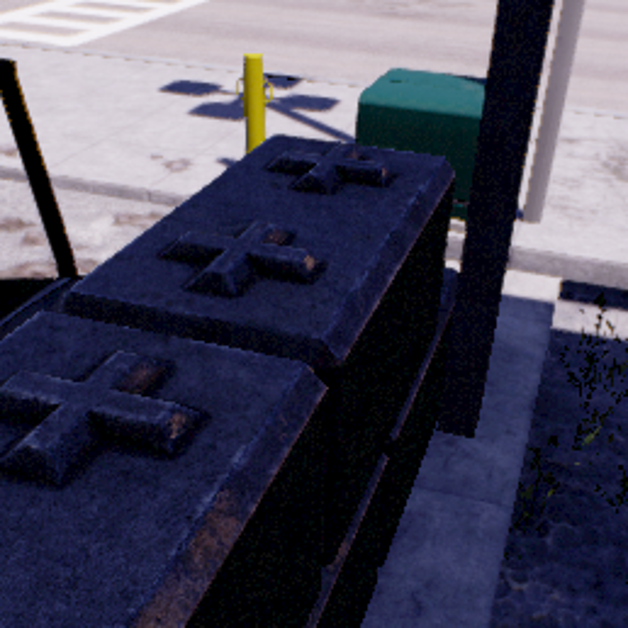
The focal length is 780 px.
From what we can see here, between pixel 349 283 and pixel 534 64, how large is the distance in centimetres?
207

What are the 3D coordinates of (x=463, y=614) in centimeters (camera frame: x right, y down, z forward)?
(79, 158, 382)

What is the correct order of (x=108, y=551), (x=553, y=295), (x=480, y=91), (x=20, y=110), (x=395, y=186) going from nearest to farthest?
(x=108, y=551)
(x=395, y=186)
(x=20, y=110)
(x=553, y=295)
(x=480, y=91)

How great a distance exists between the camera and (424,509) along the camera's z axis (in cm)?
454

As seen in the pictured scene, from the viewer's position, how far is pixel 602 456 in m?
5.69

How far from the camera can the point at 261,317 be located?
8.10 ft

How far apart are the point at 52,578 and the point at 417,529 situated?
10.5 ft

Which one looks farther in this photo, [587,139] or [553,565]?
[587,139]

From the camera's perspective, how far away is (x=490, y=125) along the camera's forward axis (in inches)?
171

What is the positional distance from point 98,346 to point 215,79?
11.0 metres

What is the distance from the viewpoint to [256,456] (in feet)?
6.20

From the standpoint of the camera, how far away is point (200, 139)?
10.0 m

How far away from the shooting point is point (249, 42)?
16.5m

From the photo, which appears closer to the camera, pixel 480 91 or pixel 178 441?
pixel 178 441

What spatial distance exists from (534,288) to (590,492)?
94.2 inches

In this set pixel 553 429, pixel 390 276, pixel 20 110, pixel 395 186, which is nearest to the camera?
pixel 390 276

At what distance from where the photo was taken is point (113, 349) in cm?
228

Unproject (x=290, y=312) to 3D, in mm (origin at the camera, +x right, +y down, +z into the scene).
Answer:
(-68, 18, 2500)

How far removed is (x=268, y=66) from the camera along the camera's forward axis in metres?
14.7

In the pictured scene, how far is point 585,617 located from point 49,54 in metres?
12.4

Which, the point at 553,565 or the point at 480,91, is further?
the point at 480,91

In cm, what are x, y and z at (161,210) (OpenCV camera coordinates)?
(-154, -96, 843)

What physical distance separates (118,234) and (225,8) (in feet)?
43.4
